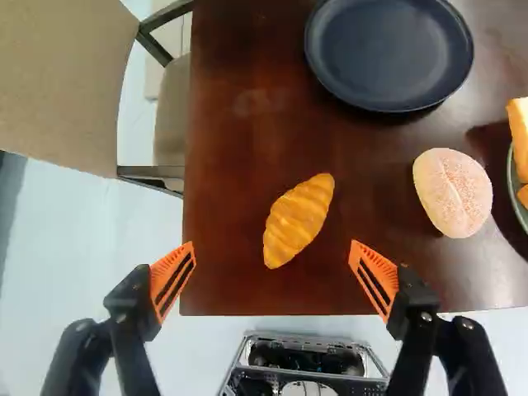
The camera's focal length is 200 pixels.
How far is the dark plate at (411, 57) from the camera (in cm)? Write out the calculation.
Actual size ~ 25.4 cm
Edge pixels: (305, 57), (473, 57)
Apparent size = 473 - 305 = 168 px
Depth = focal length * actual size / apparent size = 200 * 25.4 / 168 = 30.2 cm
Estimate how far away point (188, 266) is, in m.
0.170
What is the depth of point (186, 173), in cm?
30.9
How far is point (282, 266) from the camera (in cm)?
27.2
